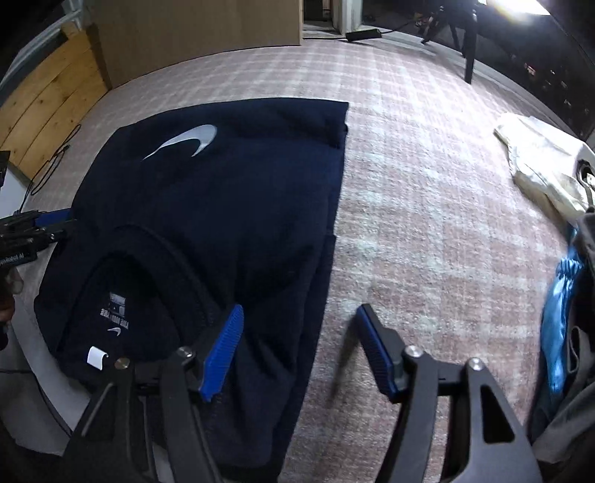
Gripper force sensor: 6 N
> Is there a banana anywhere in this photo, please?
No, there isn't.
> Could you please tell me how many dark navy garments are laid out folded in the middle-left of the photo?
There is one folded navy garment.
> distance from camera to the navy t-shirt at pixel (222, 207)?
15.4 centimetres.
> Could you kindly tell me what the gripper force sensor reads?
It reads 6 N.
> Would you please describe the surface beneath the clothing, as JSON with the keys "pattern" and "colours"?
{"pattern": "checked", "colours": ["pinkish beige", "off-white"]}
